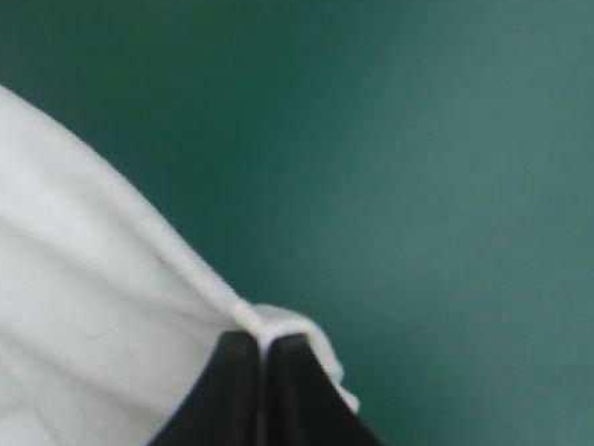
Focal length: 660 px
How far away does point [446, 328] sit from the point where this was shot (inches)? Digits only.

10.8

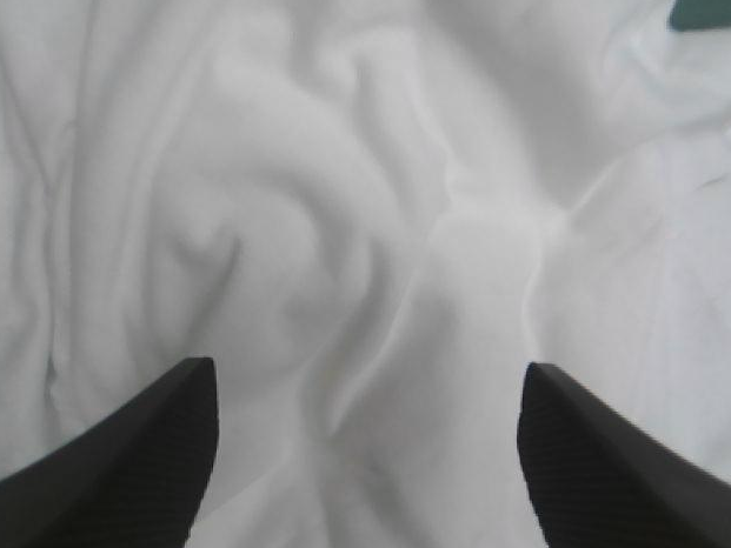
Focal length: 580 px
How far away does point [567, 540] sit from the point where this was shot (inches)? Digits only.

4.0

